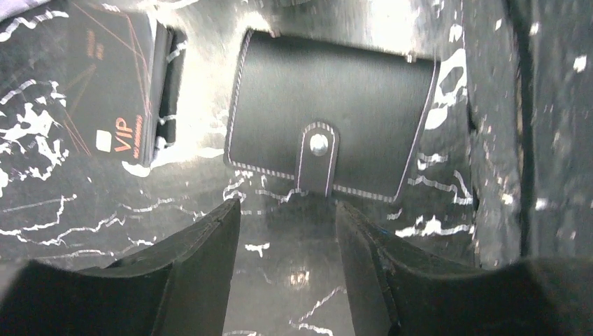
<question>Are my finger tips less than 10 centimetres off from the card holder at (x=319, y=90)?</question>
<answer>Yes</answer>
